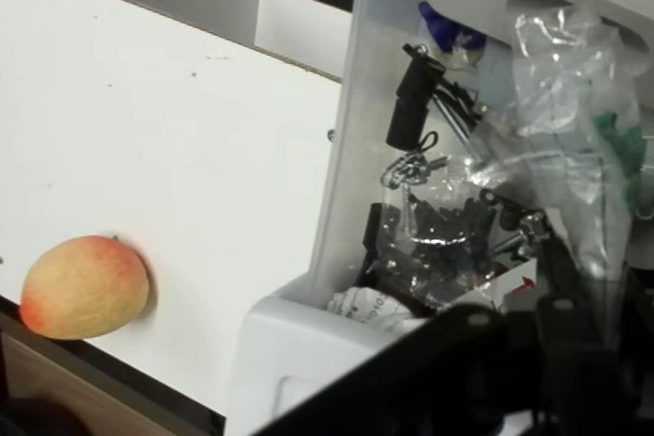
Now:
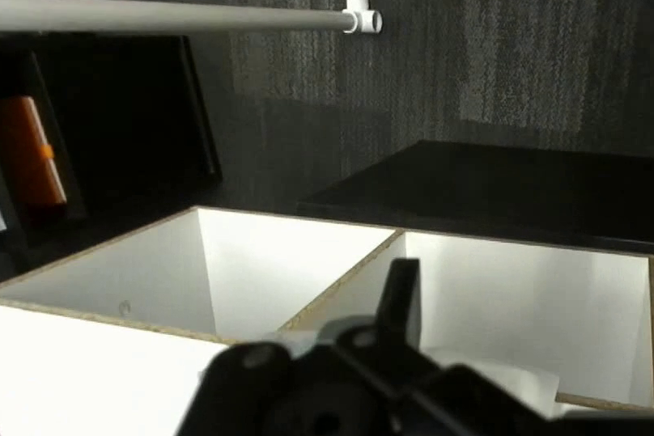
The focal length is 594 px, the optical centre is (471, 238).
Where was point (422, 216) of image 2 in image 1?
hidden
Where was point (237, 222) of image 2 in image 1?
[304, 6]
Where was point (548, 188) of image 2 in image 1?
hidden
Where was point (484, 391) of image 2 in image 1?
on the gripper
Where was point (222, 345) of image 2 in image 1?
[297, 67]
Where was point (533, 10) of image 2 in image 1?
out of view
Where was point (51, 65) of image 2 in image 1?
out of view
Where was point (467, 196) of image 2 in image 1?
hidden
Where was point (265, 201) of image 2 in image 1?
hidden
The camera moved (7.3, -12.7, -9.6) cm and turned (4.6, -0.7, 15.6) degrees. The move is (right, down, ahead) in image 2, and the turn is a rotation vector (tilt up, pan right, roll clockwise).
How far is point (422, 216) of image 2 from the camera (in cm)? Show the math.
Match in image 1: hidden, so can't triangulate
Depth ≈ 74.1 cm
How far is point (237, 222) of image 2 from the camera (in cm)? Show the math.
Match in image 1: (304, 6)
Lens distortion: small
Without the rotation = (304, 6) rotated by (-4.6, 0.7, -15.6) degrees = (267, 110)
Parallax in y = 110 - 222 = -112 px
Pixels from centre = 110 - 238 = -128 px
Depth = (focal length * move down - pixels from centre * move ahead) / parallax = (594 * (-12.7) - (-128) * (-9.6)) / (-112) = (-7543.8 - 1228.8) / (-112) = -8772.6 / (-112) = 78.3 cm
